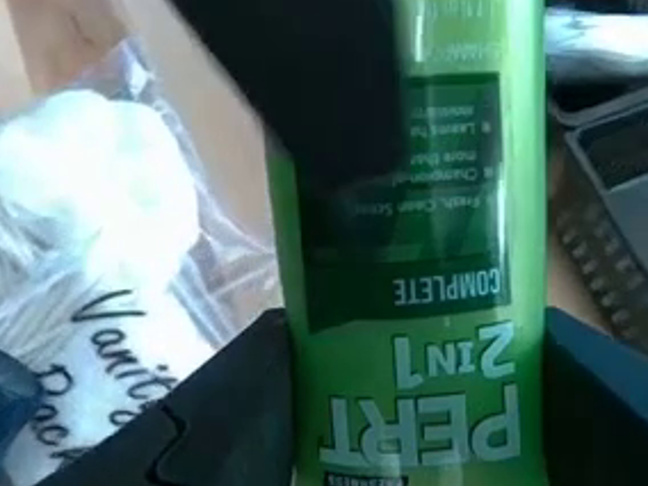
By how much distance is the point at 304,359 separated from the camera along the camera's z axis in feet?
0.29

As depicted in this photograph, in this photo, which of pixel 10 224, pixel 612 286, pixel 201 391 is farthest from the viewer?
pixel 612 286

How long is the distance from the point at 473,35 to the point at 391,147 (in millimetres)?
19

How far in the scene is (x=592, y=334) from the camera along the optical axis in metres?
0.09

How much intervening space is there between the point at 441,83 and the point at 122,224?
0.17 meters

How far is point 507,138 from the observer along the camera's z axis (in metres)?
0.08

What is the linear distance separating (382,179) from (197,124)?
0.21m

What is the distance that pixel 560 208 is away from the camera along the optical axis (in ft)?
0.90

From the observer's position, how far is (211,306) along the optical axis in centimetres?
24.9

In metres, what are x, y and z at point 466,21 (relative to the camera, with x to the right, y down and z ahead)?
(0.016, -0.024, 0.080)

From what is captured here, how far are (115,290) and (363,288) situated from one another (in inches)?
5.71

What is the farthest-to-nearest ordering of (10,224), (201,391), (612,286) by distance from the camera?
(612,286) → (10,224) → (201,391)

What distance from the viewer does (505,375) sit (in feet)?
0.29

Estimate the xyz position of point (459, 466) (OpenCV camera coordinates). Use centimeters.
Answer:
(1.6, 2.6, 8.6)

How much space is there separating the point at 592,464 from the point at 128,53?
0.23 meters

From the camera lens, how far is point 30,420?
0.20 m

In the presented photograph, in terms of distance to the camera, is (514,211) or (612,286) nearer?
(514,211)

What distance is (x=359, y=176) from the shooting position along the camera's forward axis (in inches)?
2.89

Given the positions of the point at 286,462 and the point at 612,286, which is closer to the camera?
the point at 286,462

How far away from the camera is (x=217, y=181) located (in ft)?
0.90

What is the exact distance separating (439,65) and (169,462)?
49mm

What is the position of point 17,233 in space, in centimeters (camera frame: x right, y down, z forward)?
(-9.5, -0.3, 23.4)

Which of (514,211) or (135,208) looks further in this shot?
(135,208)
